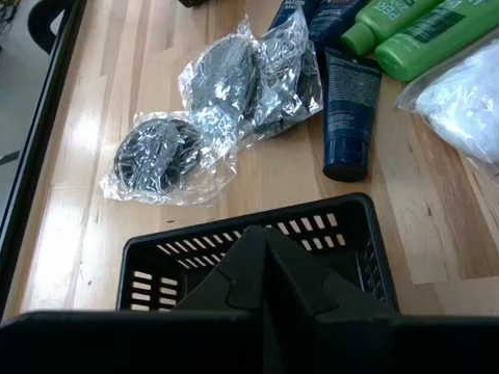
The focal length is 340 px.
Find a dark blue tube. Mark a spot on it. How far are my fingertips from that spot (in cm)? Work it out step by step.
Where the fingertips would meet: pixel (263, 249), depth ≈ 11.0 cm
Dark blue tube: pixel (352, 72), depth ≈ 23.8 cm
Forward = object depth - fingertip depth = 23.8 - 11.0 = 12.8 cm
Right of the fingertips ≈ 7.6 cm
Down from the fingertips ≈ -10.3 cm
Straight-line distance = √(forward² + right² + down²) = √(12.8² + 7.6² + (-10.3)²) = 18.1 cm
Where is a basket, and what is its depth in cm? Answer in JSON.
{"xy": [171, 258], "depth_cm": 23.3}
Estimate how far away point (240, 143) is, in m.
0.277
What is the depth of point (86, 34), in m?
0.505
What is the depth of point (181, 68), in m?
0.366
